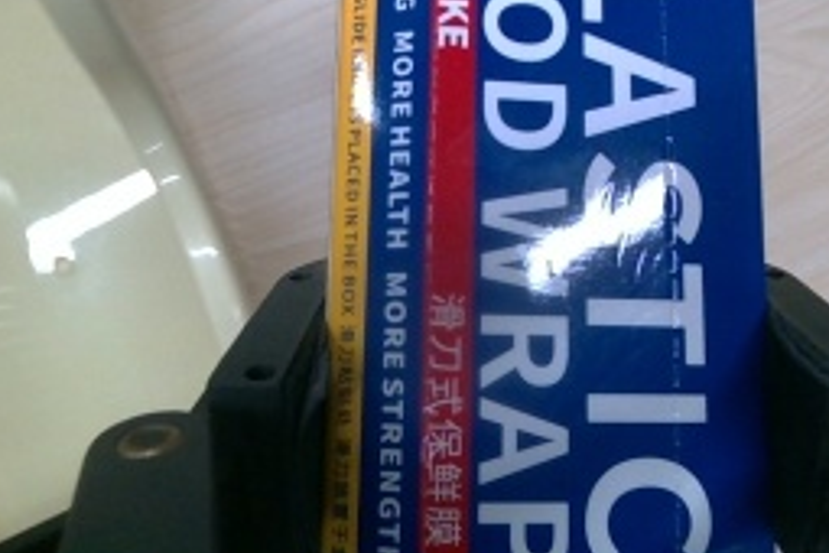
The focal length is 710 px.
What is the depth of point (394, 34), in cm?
9.0
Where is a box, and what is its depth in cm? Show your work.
Location: (544, 515)
Edge pixels: (333, 263), (762, 263)
Apparent size = 762 − 333 = 429 px
Physical size ≈ 5.3 cm
Distance = focal length × physical size ÷ apparent size = 710 × 5.3 ÷ 429 = 8.8 cm
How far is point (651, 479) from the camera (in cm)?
8.3
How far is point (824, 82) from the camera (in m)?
0.38
